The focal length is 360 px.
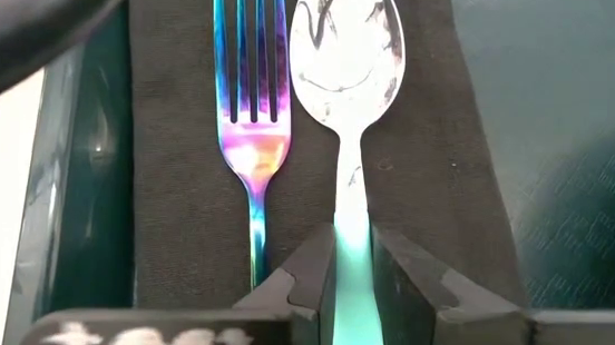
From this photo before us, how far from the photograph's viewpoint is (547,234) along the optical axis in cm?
13.2

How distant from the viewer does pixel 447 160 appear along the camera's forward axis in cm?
13.3

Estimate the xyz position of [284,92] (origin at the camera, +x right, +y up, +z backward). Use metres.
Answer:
(-0.008, 0.027, -0.125)

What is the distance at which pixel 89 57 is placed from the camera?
0.119 meters

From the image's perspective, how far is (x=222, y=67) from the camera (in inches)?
5.05

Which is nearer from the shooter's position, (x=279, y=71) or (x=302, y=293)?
(x=302, y=293)

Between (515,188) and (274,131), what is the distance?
0.311 ft

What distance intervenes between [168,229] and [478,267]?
10.6cm

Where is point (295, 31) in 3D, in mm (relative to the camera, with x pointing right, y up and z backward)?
(-4, 47, -121)

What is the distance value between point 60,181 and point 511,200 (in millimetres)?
152

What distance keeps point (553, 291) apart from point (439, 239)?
48 mm

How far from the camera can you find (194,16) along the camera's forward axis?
13.7cm

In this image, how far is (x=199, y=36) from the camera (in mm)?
136

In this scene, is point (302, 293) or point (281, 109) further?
point (281, 109)

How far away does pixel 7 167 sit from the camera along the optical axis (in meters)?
0.119

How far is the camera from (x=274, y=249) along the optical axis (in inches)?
4.63

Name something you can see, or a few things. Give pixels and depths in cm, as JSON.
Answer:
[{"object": "spoon", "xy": [344, 51], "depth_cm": 11.8}, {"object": "iridescent fork", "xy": [255, 148], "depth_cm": 12.3}, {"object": "dark napkin", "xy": [433, 141], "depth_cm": 13.5}]

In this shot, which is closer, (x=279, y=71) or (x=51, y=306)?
(x=51, y=306)
